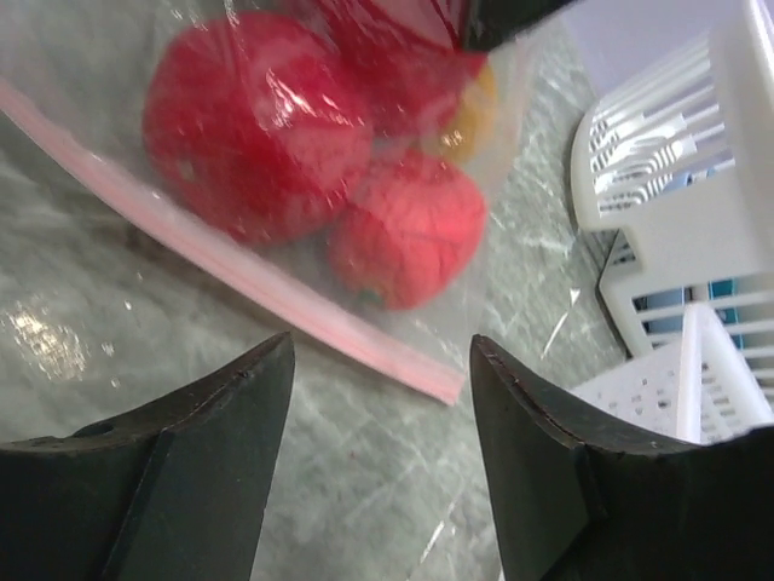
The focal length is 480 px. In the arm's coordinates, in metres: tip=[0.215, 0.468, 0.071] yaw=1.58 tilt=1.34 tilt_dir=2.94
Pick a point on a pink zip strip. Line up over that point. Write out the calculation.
Pink zip strip: pixel (242, 272)
Where the gripper would land: (287, 375)
Error right in the image ≈ -0.026 m
Error up in the image ≈ 0.035 m
Image right, in the arm's axes = (cos(yaw), sin(yaw)) = (cos(1.58), sin(1.58)) = (-0.009, 1.000)
Image up, in the arm's axes = (-sin(yaw), cos(yaw)) = (-1.000, -0.009)
Move = error right × image right + error up × image up = -0.026 × (-0.009, 1.000) + 0.035 × (-1.000, -0.009) = (-0.035, -0.026) m
Goal = tip + move = (0.215, 0.468) + (-0.035, -0.026) = (0.180, 0.442) m
Length of the move = √((-0.035)² + (-0.026)²) = 0.044 m
Lined up already (within 0.02 m)? 0.044 ≥ 0.02, so no
